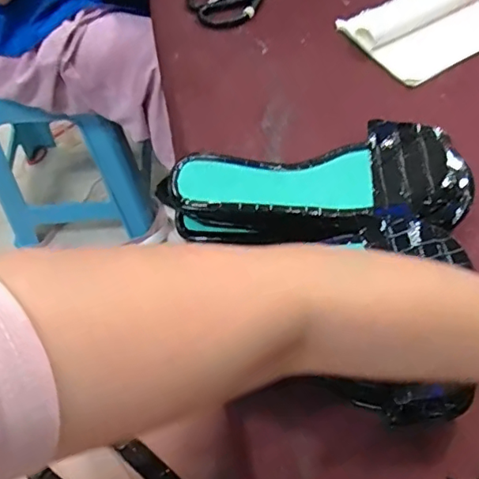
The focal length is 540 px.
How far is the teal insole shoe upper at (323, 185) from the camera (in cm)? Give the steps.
Opposite edges: (162, 193), (470, 170)
Real size ≈ 27.5 cm
Size in pixels = √((470 − 162)² + (193 − 170)²) = 309 px
Distance = focal length × real size ÷ size in pixels = 540 × 27.5 ÷ 309 = 48.1 cm
